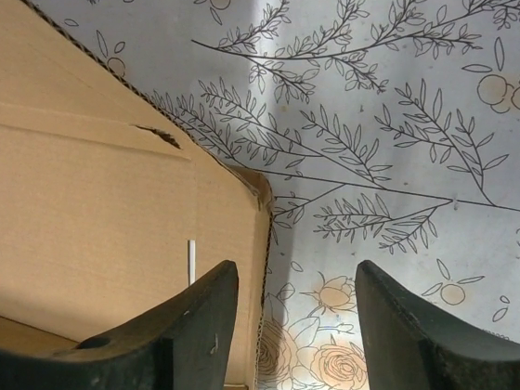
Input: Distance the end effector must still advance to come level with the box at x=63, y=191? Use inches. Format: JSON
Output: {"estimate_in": 2.3}
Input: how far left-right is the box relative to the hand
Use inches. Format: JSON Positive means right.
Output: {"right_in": -4.6}
